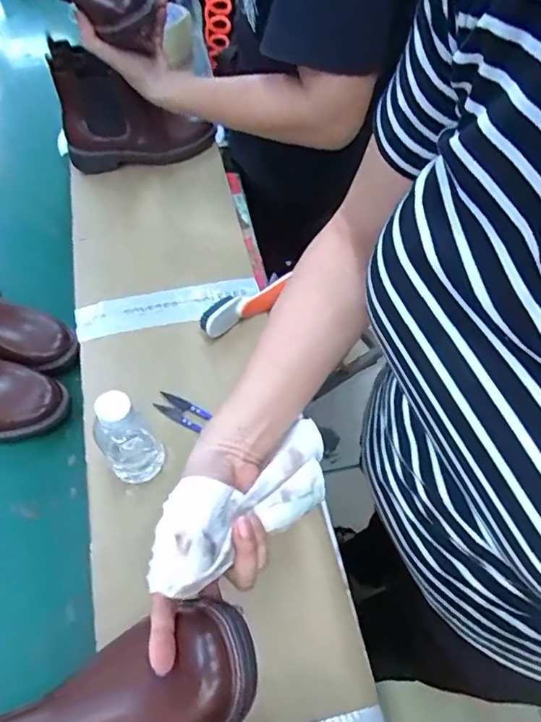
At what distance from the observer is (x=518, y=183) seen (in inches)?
8.69

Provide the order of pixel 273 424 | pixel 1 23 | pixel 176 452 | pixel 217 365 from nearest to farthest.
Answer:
1. pixel 273 424
2. pixel 176 452
3. pixel 217 365
4. pixel 1 23

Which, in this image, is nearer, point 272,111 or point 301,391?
point 301,391

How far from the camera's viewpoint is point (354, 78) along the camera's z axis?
59.6cm

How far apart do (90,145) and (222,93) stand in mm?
285

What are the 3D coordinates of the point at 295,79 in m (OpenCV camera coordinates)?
(0.029, -0.331, 0.600)

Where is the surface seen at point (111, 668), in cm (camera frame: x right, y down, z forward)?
(-11.6, 22.4, 37.1)

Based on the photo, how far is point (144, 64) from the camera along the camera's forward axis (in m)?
0.64

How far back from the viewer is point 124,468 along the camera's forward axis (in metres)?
0.54

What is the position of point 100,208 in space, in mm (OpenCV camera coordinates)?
(-256, -229, 767)

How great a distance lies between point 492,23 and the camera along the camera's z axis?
217 mm

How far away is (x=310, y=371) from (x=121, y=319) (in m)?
0.34

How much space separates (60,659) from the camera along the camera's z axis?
20.86 inches

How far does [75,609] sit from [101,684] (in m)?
0.21

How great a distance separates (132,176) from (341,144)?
0.35m

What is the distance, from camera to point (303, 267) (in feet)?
1.38

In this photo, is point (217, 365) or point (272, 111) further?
point (217, 365)

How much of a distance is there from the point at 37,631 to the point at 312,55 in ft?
2.31

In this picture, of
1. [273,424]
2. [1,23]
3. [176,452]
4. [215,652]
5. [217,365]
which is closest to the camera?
[215,652]

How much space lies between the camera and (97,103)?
73.3cm

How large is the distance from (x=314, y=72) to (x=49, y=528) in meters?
0.61

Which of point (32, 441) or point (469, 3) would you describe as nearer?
point (469, 3)

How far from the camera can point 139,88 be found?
694 mm
